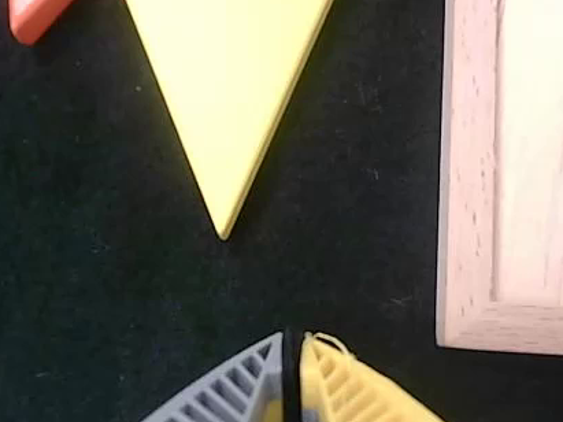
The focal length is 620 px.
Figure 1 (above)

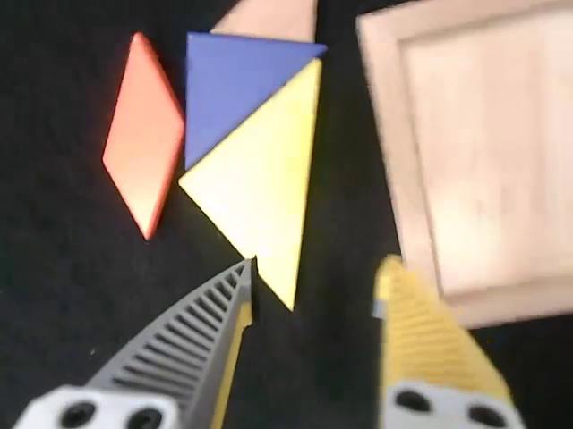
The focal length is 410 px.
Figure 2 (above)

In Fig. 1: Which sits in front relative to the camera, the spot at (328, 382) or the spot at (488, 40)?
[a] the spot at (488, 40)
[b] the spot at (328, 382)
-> b
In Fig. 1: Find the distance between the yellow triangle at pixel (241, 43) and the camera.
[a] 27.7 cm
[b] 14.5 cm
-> b
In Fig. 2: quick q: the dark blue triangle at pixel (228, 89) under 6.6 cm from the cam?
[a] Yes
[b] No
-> b
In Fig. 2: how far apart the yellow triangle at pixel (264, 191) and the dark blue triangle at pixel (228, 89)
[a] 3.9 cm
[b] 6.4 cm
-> a
